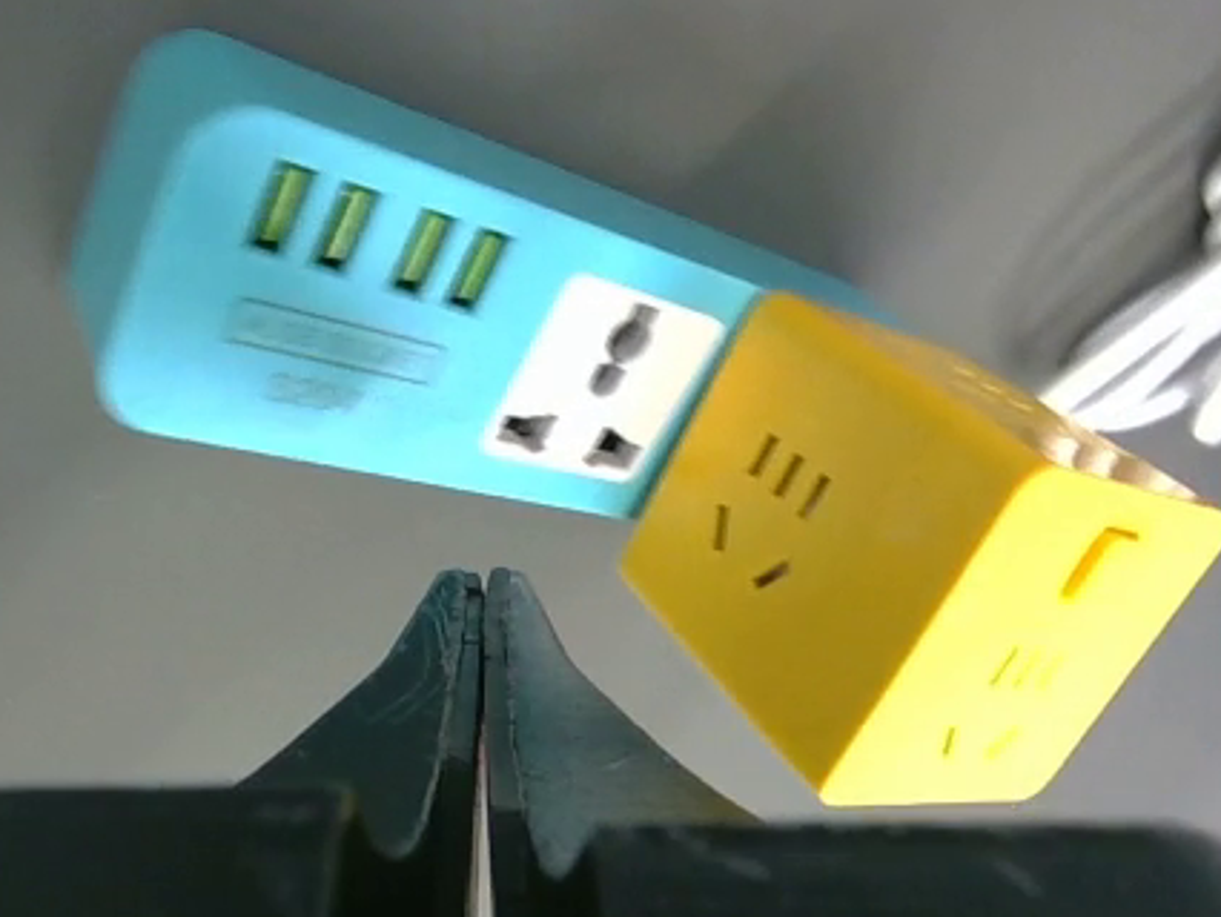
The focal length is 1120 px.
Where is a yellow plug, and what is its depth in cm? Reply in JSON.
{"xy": [924, 571], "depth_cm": 15.3}
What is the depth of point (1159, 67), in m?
0.239
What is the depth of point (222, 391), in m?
0.158
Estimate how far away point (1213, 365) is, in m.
0.268
